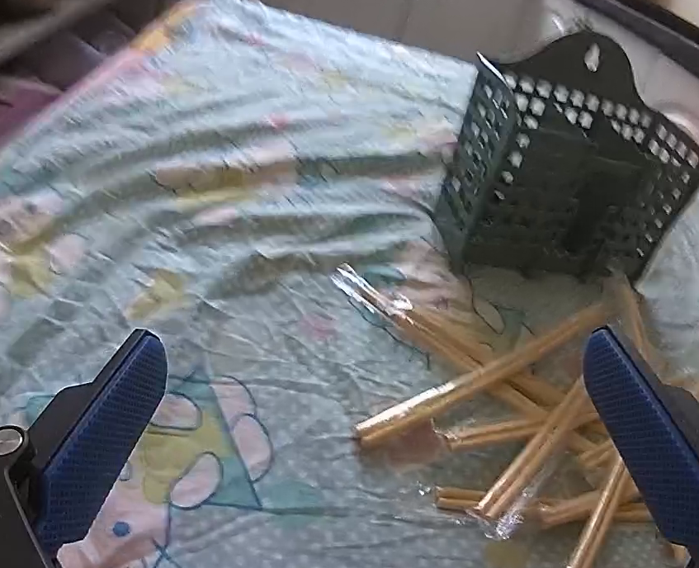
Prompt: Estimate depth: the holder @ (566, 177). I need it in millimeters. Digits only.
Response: 290

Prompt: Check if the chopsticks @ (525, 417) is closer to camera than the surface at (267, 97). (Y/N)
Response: Y

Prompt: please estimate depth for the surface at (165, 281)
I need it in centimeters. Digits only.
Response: 25.7

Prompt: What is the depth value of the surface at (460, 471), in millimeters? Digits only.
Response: 218

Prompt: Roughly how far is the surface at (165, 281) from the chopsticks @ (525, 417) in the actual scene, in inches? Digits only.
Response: 7.8

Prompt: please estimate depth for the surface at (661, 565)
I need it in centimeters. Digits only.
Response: 18.8

